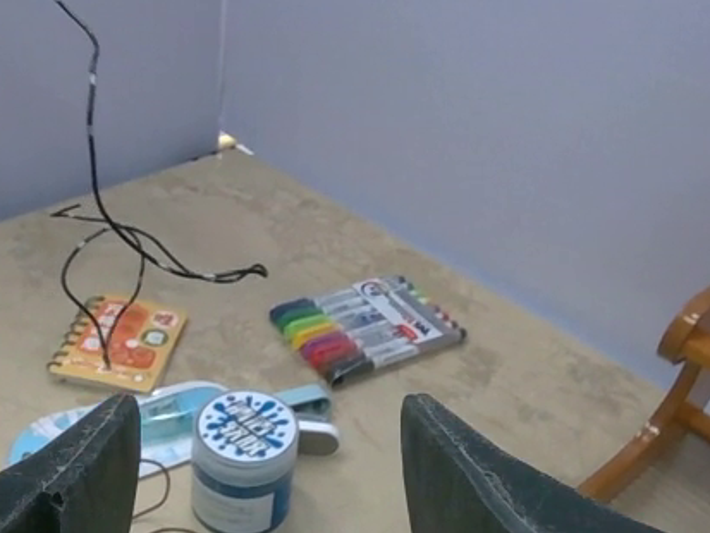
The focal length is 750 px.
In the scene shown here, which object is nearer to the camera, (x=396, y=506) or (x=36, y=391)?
(x=396, y=506)

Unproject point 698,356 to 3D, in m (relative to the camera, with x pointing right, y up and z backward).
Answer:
(0.182, -0.049, -0.415)

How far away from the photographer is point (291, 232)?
763mm

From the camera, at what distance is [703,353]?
1.353 ft

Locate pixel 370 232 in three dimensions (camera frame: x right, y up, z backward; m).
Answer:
(0.014, 0.033, -0.784)

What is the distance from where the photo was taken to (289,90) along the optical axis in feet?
2.767

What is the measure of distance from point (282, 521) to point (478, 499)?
403 millimetres

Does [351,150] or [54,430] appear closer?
[54,430]

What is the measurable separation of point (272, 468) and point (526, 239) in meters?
0.364

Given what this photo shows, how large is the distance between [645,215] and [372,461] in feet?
0.952

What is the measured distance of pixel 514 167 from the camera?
68.0cm

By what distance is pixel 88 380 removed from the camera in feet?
1.748

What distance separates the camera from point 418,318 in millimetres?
647

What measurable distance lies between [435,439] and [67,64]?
744 millimetres

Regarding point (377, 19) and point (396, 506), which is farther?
point (377, 19)

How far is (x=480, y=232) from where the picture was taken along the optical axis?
728 millimetres

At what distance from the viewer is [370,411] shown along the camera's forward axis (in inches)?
22.17

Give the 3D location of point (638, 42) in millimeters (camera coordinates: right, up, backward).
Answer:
(202, 160, -576)

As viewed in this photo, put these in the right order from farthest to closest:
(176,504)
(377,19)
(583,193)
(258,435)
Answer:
(377,19), (583,193), (176,504), (258,435)

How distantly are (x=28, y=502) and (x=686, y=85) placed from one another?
0.572m

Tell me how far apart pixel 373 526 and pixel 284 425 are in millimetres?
96

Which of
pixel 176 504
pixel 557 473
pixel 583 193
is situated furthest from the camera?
pixel 583 193

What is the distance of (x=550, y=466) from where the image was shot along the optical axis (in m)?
0.543
